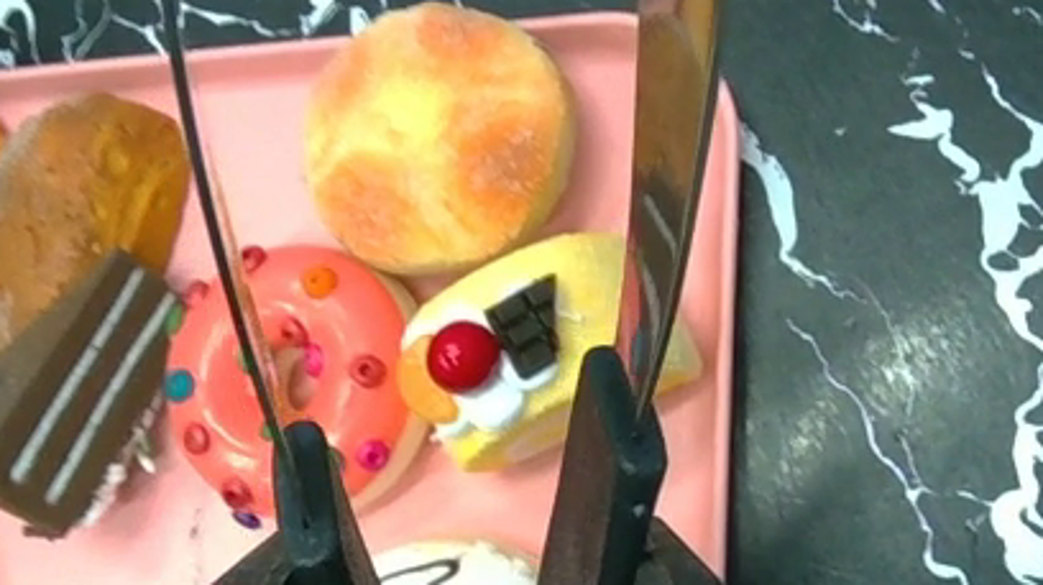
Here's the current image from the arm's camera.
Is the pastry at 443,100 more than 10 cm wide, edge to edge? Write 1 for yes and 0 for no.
0
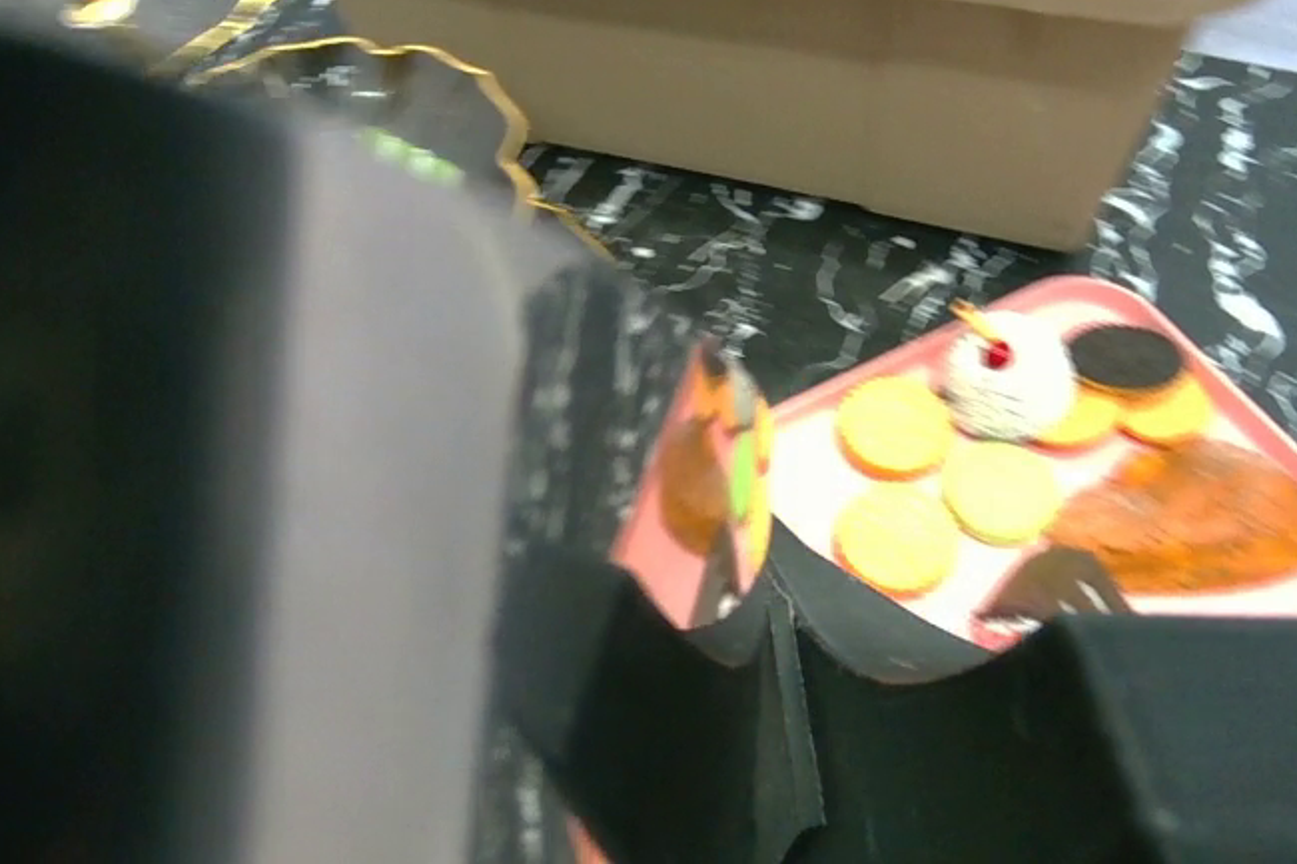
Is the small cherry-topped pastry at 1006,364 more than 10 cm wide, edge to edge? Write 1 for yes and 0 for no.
0
